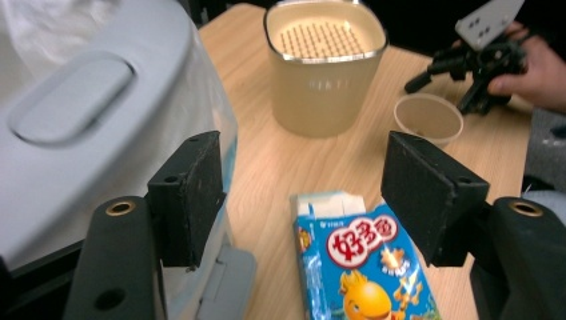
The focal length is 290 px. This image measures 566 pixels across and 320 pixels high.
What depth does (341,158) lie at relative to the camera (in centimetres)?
38.9

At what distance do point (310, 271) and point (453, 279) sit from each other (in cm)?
14.9

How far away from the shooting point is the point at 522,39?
1.126 ft

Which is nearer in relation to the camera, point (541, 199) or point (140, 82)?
point (140, 82)

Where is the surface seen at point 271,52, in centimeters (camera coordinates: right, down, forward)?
(-1.1, -12.1, 32.7)

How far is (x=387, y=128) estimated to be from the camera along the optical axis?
422 millimetres

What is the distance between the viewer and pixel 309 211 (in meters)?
0.313

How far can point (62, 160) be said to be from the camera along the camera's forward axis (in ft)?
0.259

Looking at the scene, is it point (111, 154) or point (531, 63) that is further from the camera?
point (531, 63)

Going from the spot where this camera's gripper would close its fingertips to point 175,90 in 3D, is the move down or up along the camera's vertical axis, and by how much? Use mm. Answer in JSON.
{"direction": "up", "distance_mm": 33}

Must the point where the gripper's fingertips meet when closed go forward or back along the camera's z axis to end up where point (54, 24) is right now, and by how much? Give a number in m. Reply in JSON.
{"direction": "forward", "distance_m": 0.053}

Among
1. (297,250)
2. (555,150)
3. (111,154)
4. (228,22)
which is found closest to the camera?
(111,154)

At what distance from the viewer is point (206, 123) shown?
0.140m

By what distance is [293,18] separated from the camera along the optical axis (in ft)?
1.284

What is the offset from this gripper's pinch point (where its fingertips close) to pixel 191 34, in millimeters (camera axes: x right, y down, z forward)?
(-49, -60, 10)

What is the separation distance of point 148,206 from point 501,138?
48.8 centimetres

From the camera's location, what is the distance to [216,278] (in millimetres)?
267

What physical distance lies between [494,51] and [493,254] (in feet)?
1.236

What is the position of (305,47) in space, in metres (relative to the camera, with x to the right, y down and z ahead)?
(0.030, -0.144, 0.370)

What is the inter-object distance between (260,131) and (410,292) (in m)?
0.269

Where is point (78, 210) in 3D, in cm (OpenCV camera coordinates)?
(-5.6, 1.4, 7.9)

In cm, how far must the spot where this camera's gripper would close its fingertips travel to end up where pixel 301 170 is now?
26.5

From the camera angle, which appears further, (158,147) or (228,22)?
(228,22)

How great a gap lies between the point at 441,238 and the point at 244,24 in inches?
24.37

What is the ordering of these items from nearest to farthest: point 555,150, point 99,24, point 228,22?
point 99,24, point 228,22, point 555,150

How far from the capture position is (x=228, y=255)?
0.278 m

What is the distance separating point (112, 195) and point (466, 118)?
19.11 inches
